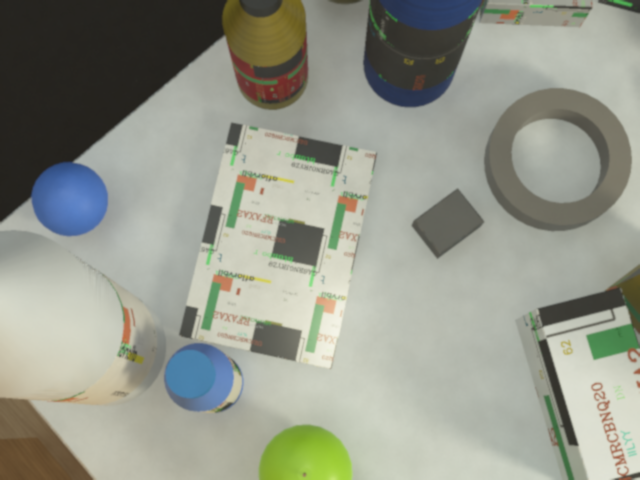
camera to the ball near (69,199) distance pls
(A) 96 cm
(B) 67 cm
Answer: B
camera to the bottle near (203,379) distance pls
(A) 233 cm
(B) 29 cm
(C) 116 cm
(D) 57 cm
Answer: D
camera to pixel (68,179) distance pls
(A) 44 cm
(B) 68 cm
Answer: B
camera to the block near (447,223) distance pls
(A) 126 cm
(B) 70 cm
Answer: B
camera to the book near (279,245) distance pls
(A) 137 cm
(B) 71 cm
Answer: B
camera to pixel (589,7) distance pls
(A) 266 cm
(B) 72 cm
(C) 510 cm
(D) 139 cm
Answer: B
